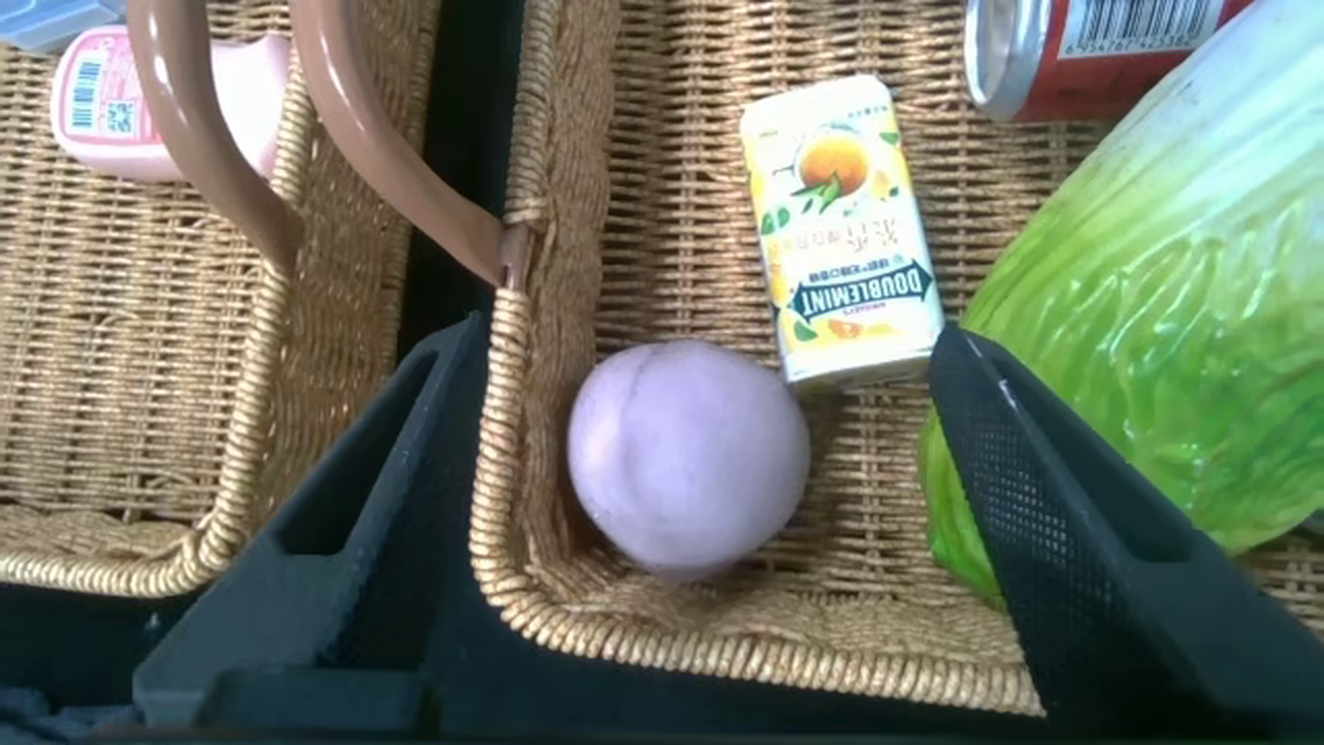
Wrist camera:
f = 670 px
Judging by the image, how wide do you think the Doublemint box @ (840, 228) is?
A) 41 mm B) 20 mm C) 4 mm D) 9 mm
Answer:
A
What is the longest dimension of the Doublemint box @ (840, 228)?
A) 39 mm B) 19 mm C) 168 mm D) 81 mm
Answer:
D
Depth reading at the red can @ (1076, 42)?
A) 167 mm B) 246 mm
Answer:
A
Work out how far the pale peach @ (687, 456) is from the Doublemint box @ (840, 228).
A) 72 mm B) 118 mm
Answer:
A
